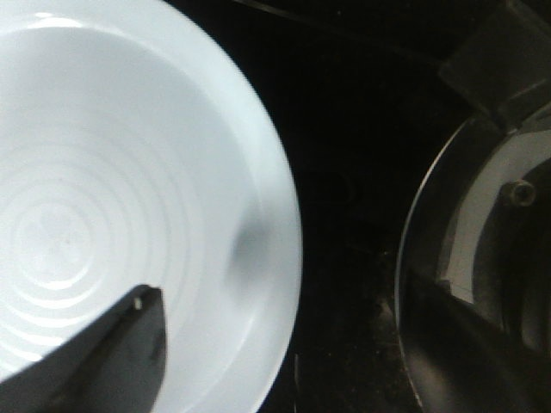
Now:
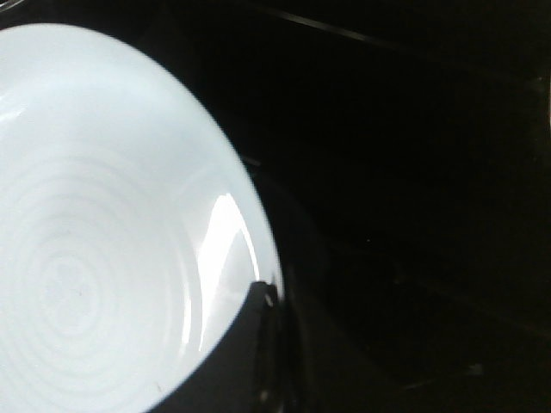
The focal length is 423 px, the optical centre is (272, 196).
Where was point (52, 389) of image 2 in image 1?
out of view
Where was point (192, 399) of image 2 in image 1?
on the gripper
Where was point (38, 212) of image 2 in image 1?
out of view
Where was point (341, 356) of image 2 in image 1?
on the gripper
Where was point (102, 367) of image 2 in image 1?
out of view
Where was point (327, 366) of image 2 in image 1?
on the gripper
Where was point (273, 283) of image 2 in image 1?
on the gripper
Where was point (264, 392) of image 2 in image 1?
on the gripper
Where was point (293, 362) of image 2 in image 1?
on the gripper
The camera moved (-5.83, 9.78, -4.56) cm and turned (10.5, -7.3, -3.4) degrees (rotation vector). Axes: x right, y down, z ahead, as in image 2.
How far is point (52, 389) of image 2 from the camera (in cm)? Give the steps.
In image 1: out of view, so can't triangulate
Depth ≈ 14.4 cm
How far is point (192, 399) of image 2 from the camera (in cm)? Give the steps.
In image 1: it moves with the camera, so can't triangulate
Depth ≈ 6.5 cm
